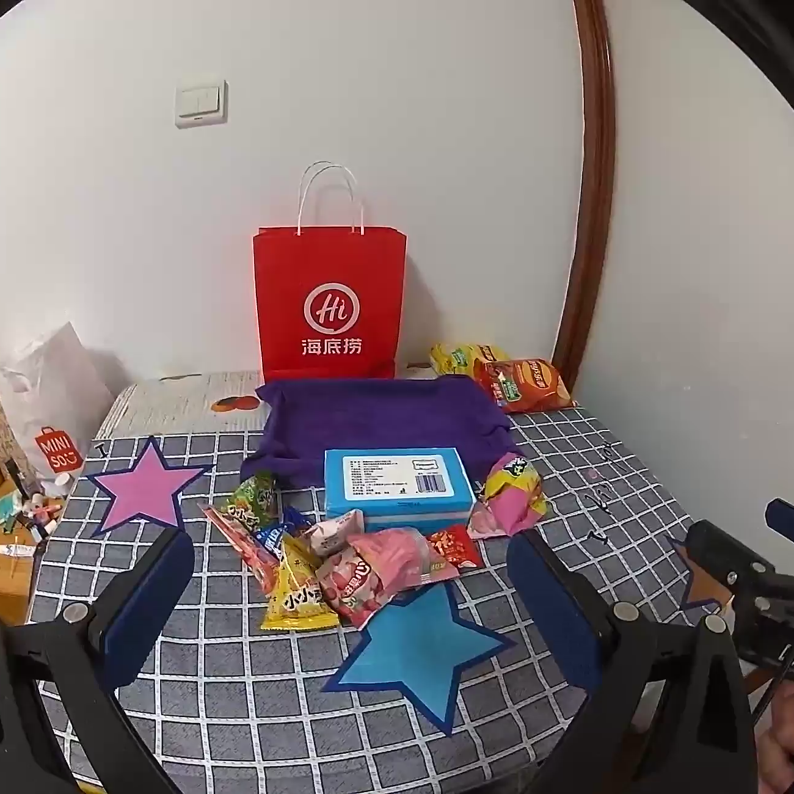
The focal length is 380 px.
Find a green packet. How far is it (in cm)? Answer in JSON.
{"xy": [251, 506], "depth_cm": 37.4}
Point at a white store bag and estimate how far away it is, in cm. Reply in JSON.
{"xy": [54, 395], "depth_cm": 49.2}
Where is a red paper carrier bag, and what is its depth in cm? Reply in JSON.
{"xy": [328, 285], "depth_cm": 53.1}
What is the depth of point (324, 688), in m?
0.254
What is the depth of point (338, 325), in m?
0.574
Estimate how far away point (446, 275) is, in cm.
68.4
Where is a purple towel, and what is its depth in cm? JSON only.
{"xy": [315, 417], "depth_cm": 58.0}
